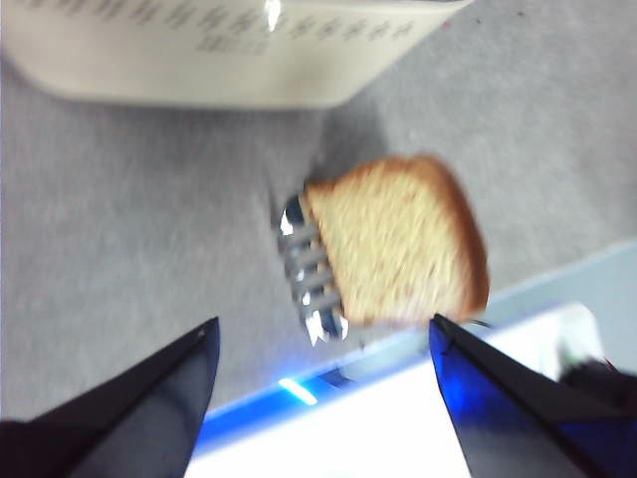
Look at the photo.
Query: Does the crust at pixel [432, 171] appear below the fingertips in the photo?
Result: no
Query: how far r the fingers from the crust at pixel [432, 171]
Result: 6.3 inches
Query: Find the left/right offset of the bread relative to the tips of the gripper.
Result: right 1.7 inches
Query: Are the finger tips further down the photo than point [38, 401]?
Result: no
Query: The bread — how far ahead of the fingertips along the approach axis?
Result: 5.9 inches
